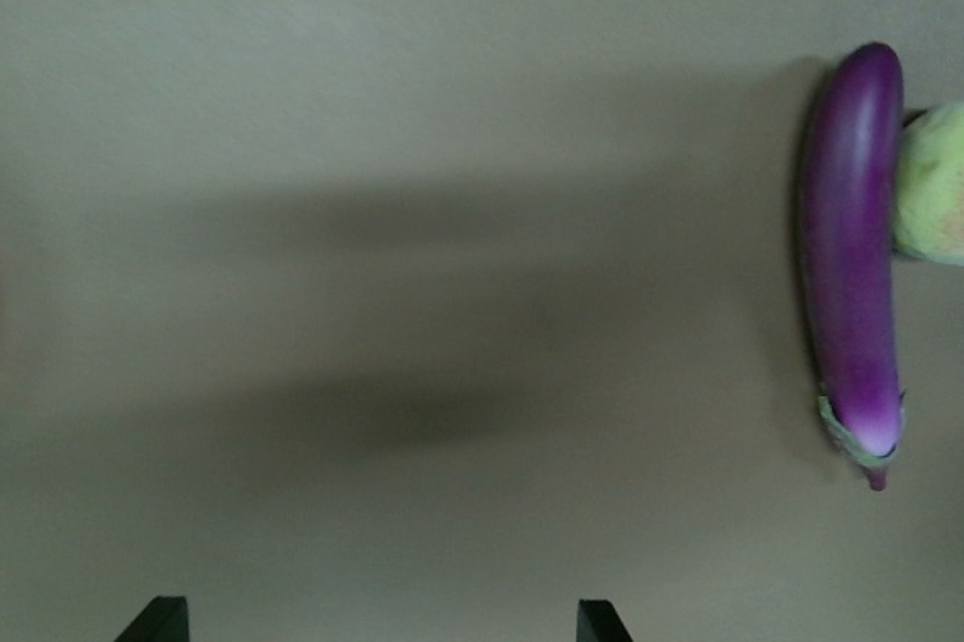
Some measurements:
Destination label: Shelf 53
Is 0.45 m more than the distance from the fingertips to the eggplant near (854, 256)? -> Yes
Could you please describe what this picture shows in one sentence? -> A glossy purple eggplant lies on a plain greyish-beige surface at the right, beside a partly visible yellow-green round fruit, with two dark gripper tips at the bottom edge.
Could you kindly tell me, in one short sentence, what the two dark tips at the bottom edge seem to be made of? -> They seem to be made of a hard material such as plastic or metal.
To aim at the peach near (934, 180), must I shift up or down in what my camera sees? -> Up
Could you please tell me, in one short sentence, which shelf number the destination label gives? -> The label gives shelf number 53.
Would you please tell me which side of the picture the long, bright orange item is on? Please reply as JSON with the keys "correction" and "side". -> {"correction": "The long item is purple, not bright orange.", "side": "right"}
